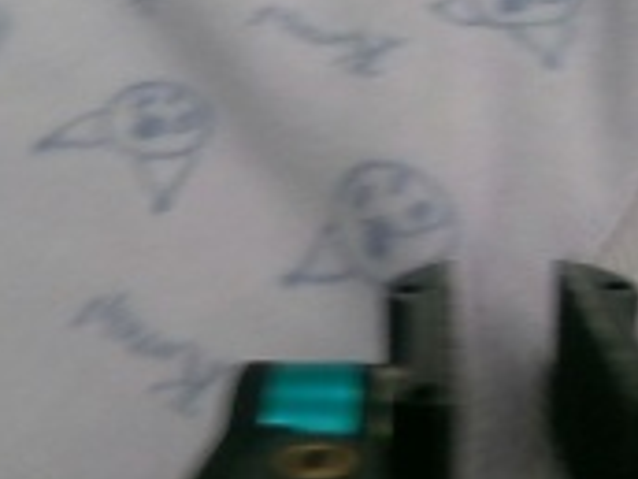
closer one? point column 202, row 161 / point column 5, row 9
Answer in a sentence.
Point column 202, row 161 is nearer.
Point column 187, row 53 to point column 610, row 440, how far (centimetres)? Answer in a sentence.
They're about 11.4 centimeters apart.
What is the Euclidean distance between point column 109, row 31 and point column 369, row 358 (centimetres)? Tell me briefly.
Somewhere around 9.8 centimeters.
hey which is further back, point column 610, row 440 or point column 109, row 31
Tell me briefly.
Point column 109, row 31, by depth.
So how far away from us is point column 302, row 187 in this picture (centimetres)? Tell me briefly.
Estimated at 13.6 centimeters.
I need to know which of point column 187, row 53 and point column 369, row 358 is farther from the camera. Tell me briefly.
Looks like point column 187, row 53.
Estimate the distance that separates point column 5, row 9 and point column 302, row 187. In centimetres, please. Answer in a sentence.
That's roughly 8.3 centimeters.
